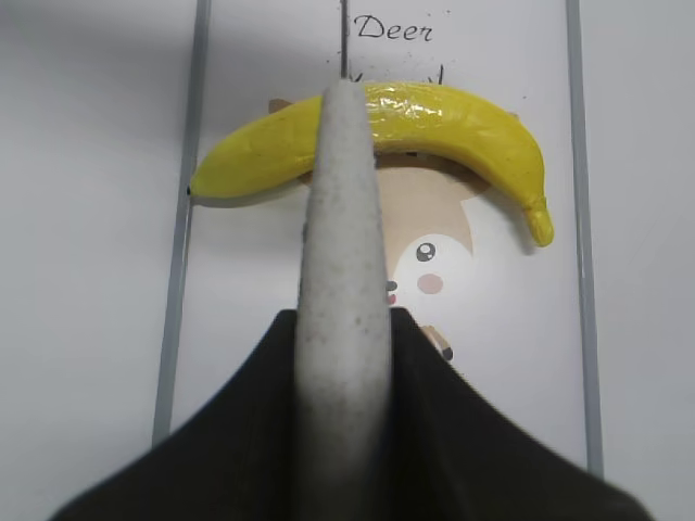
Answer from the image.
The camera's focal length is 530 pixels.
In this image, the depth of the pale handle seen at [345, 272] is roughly 10 cm.
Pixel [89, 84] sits 30 cm from the camera.
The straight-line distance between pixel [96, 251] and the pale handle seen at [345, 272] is 22 cm.
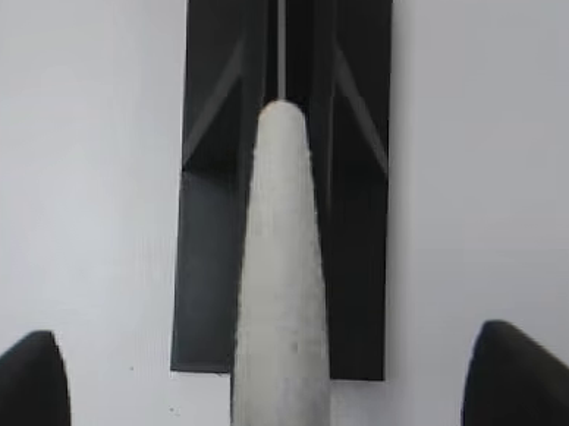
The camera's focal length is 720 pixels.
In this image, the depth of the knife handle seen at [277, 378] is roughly 13 cm.
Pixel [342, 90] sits 16 cm from the camera.
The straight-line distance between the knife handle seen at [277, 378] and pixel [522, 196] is 18 cm.
